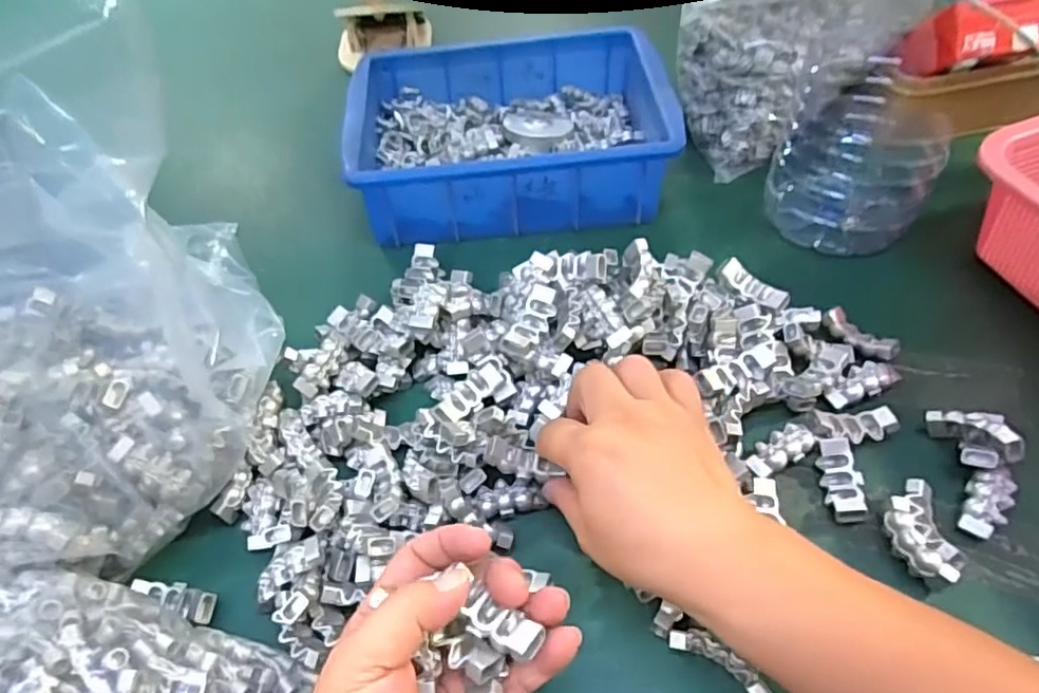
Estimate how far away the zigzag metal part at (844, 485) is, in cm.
35.2
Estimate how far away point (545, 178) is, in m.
0.49
